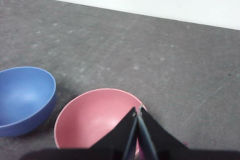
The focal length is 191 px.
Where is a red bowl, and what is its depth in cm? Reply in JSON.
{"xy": [94, 118], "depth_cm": 37.0}
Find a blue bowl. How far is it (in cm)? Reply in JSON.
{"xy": [21, 98], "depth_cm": 40.9}
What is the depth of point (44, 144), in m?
0.35
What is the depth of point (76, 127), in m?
0.34
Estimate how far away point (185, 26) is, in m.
0.73
